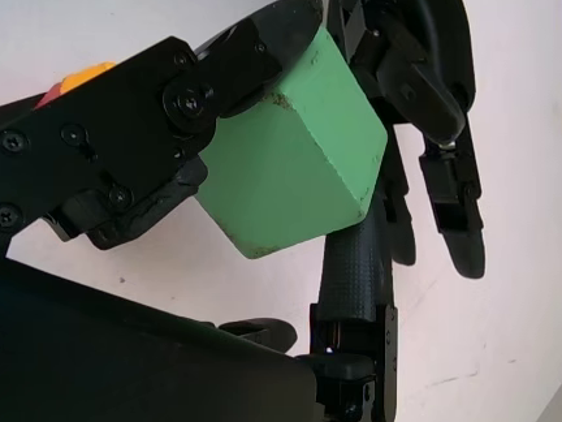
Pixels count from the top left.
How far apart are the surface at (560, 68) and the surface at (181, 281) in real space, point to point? Around 58.2cm
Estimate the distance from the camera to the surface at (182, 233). Around 32.4cm
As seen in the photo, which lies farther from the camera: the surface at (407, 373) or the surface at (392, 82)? The surface at (407, 373)
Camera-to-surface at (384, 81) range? Around 29.0cm
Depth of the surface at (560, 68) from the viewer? Around 66.2cm
